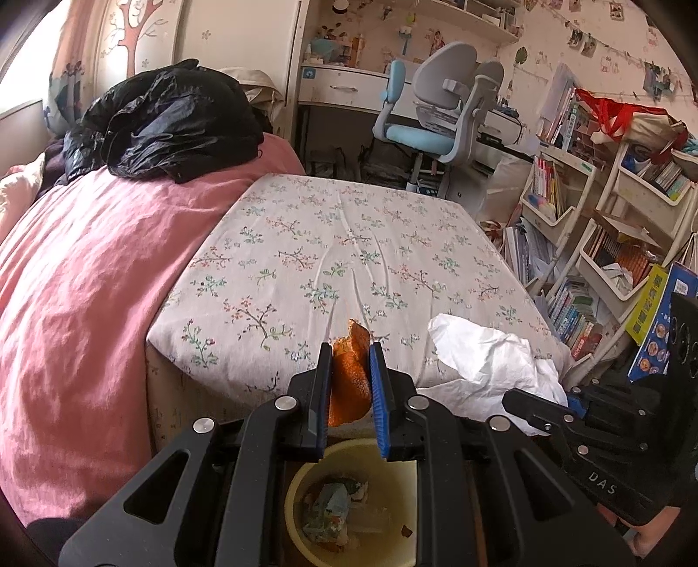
Question: Depth-wise, how much farther is the black jacket near (166, 118) than the pale yellow bin near (301, 480) in cm?
Answer: Approximately 16.9 centimeters.

Question: distance the floral sheet near (349, 244) and the white crumpled tissue near (484, 362)
Measure in cm.
Answer: Approximately 27.9 centimeters.

Question: Which is the closer of the two, the desk chair near (441, 114) or the spot at pixel (465, 263)?
Answer: The spot at pixel (465, 263).

Question: Depth to the orange peel near (349, 380), please. Measure in cm.
Answer: Approximately 11.3 centimeters.

Question: Tell me how far into the scene the floral sheet near (349, 244) sits, measured from the camera. Measure in cm.
Answer: Approximately 39.2 centimeters.

Question: Could you estimate how far the spot at pixel (335, 170) is from the camera in cm?
Answer: Approximately 149.0 centimeters.

Question: Estimate the distance that separates the orange peel near (349, 380) and the spot at pixel (268, 142). Measure in cm.
Answer: Approximately 78.3 centimeters.

Question: Distance from camera: which is greater, the white crumpled tissue near (484, 362) or the spot at pixel (406, 177)?
Answer: The spot at pixel (406, 177).

